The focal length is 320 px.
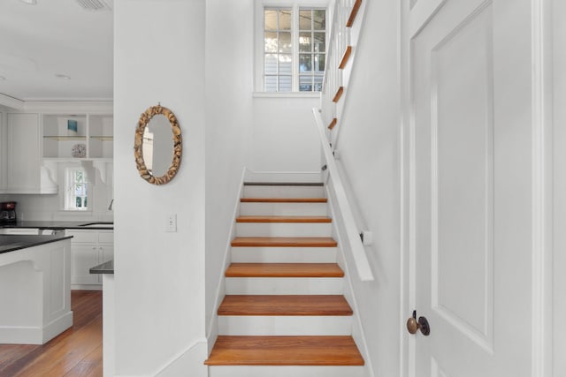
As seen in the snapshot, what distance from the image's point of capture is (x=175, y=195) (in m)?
1.83

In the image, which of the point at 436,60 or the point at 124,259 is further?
the point at 124,259

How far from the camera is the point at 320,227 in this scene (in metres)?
2.78

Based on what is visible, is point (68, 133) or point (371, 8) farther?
point (68, 133)

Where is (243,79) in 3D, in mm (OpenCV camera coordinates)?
(-419, -1159, 3408)

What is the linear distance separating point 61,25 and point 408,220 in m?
3.24

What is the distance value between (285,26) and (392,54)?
140 inches

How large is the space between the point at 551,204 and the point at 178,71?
1803 mm

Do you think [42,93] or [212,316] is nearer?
[212,316]

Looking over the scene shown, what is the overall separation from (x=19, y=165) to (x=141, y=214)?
429 cm

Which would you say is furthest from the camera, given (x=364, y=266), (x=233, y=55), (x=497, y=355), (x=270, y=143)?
(x=270, y=143)

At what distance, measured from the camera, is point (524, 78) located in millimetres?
619

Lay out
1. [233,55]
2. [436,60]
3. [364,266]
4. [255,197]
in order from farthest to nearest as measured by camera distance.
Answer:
[255,197]
[233,55]
[364,266]
[436,60]

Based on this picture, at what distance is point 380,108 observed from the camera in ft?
4.86

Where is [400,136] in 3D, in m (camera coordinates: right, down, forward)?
(0.45, -0.20, 1.22)

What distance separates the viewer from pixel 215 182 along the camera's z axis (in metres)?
2.08

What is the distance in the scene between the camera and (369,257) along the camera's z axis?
166cm

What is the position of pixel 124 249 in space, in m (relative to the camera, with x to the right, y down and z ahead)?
(-0.92, 0.35, 1.84)

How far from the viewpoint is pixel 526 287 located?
62 centimetres

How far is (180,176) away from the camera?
1.83 m

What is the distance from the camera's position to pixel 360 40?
1.84 metres

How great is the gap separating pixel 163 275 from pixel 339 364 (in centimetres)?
109

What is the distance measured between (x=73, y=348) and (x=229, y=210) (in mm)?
1883
